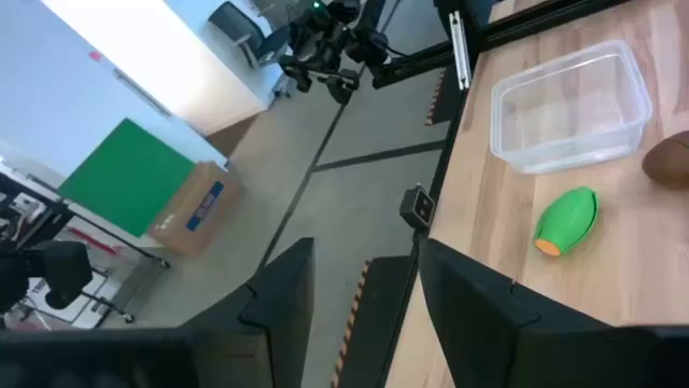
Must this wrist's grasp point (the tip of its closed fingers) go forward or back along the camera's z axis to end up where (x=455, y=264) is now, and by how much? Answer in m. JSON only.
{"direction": "back", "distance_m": 0.024}

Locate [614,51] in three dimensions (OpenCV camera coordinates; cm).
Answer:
(38.4, -20.5, 49.1)

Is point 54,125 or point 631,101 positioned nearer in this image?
point 631,101

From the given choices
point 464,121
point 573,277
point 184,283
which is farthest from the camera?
point 184,283

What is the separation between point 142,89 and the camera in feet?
12.004

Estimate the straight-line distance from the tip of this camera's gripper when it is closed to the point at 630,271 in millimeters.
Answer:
376

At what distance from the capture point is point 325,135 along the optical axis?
9.664 ft

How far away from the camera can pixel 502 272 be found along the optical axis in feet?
1.415

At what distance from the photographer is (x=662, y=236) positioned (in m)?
0.352

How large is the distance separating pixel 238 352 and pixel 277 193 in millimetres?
2830

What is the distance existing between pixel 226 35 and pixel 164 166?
1543 mm

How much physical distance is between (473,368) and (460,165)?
54.0cm

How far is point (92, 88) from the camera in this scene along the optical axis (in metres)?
3.336

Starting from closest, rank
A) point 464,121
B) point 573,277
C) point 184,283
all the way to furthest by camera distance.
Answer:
1. point 573,277
2. point 464,121
3. point 184,283

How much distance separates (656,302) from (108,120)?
412.4 centimetres

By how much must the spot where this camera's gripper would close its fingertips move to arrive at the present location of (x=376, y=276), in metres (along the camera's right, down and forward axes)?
(0.136, 0.359, 1.518)

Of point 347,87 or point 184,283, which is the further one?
point 184,283

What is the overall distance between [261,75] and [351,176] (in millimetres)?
2268

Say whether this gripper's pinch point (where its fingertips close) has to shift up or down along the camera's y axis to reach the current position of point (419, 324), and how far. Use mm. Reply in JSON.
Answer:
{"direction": "down", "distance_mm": 168}

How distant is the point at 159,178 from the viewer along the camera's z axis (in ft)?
10.917

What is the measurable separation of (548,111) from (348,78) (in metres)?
0.403

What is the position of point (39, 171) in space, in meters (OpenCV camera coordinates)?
(-2.669, -0.205, 3.014)

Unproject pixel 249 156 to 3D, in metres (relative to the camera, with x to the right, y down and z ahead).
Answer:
(-1.026, -0.414, 3.744)

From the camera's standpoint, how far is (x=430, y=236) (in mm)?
531

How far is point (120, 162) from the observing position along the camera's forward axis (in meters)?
3.125

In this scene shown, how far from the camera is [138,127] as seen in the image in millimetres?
3256

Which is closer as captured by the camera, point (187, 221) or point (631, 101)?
point (631, 101)
